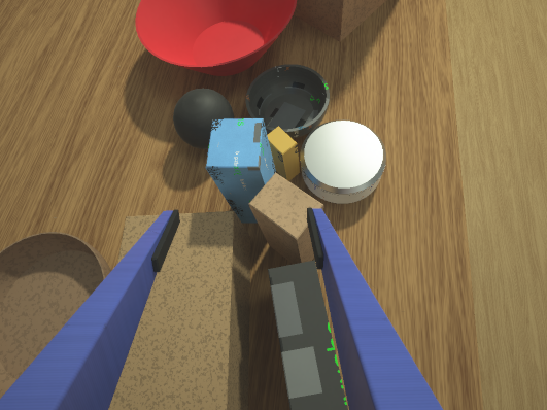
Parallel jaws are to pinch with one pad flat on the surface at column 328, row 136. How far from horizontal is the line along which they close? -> Approximately 90°
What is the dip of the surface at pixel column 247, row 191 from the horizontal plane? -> Approximately 90°
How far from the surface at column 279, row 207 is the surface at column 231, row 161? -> Approximately 4.8 centimeters
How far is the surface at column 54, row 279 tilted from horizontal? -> Approximately 0°
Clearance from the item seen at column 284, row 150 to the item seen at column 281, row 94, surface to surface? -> Approximately 0.8 centimeters
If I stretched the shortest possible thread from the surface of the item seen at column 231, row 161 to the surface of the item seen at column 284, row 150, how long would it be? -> Approximately 0.9 centimeters
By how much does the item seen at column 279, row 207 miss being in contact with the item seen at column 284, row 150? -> Approximately 4.5 centimeters
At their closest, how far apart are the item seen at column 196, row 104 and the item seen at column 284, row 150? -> Approximately 5.3 centimeters
